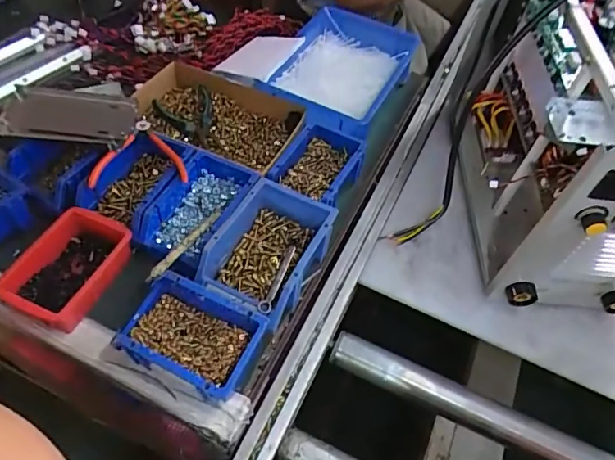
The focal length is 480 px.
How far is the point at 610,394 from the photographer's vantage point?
2.115 feet

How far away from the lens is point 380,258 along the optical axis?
71.6 cm

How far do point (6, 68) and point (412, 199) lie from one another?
80.1cm

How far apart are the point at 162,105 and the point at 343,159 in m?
0.327

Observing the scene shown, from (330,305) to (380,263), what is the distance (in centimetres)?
10.6

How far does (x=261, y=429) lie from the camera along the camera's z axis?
0.575m

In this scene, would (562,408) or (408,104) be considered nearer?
(408,104)

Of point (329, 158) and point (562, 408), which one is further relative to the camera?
point (562, 408)

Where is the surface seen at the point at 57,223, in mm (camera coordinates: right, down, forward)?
(-329, -8, 632)

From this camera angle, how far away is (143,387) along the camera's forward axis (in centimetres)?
55.5

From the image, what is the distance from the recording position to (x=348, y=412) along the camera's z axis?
3.110ft

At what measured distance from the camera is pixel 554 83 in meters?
0.618

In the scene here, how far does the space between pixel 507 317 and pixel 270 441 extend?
0.358 m

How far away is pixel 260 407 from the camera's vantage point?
591 mm

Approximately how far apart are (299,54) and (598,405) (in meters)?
1.249

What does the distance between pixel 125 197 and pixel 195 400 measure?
304 millimetres

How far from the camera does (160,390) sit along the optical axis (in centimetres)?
55.5

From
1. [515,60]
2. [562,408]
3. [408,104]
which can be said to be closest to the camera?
[515,60]

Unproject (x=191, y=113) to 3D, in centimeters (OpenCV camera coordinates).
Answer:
(-19.4, -19.5, 80.1)

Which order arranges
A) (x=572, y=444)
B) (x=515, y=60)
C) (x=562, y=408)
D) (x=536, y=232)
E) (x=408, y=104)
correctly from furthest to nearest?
(x=562, y=408) > (x=408, y=104) > (x=515, y=60) > (x=572, y=444) > (x=536, y=232)

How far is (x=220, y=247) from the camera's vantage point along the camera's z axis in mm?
618

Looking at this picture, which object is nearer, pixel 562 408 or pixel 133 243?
pixel 133 243

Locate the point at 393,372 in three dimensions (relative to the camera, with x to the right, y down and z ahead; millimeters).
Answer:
(114, 189, 637)
